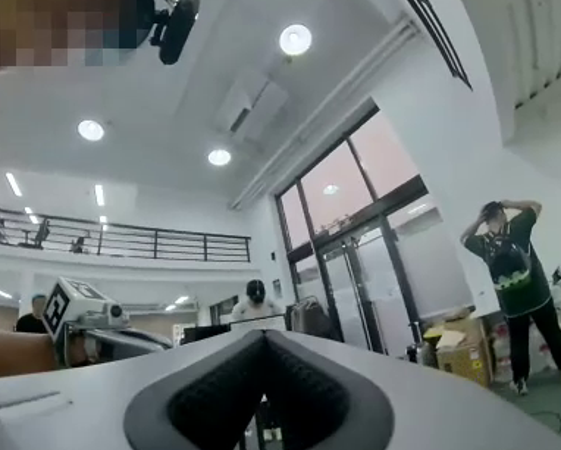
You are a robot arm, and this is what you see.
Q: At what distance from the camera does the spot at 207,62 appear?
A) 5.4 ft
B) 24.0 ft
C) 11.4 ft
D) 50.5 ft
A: C
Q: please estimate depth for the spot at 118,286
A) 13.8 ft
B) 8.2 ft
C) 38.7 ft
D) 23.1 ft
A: A
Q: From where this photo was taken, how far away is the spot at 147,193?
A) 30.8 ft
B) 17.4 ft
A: B
